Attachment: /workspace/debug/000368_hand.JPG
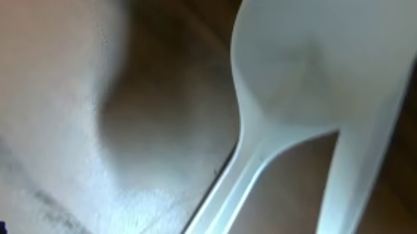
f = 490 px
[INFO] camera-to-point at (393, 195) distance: 4.8 in
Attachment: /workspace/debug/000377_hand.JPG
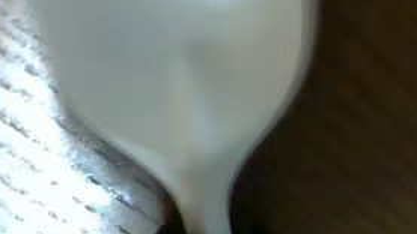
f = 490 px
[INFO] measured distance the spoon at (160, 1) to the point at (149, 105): 0.7 in
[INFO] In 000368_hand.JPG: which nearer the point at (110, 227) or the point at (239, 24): the point at (239, 24)
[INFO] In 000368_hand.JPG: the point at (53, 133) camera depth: 5.1 in
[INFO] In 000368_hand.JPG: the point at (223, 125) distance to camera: 4.8 in
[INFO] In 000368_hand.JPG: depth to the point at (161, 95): 4.8 in
